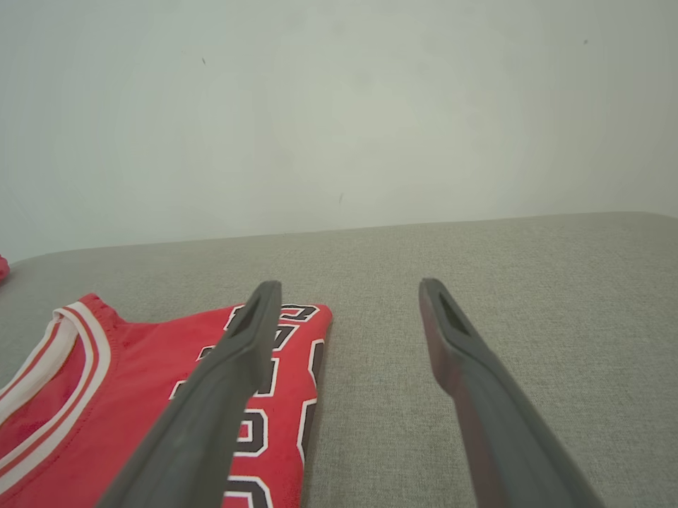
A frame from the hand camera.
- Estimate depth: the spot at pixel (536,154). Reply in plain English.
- In camera coordinates, the spot at pixel (536,154) has a depth of 0.541 metres.
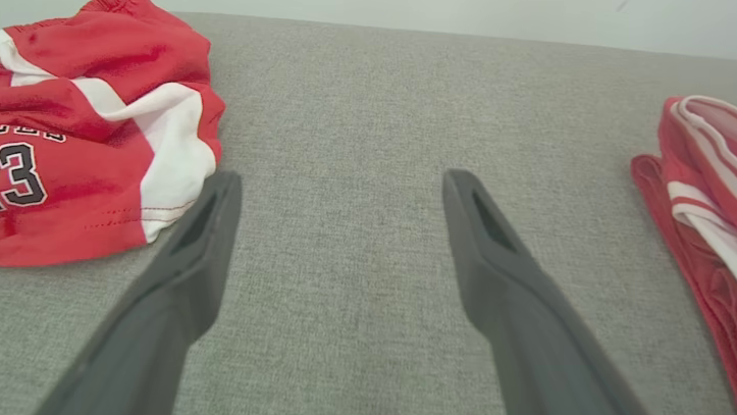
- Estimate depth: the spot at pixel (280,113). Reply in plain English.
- In camera coordinates, the spot at pixel (280,113) has a depth of 0.296 metres.
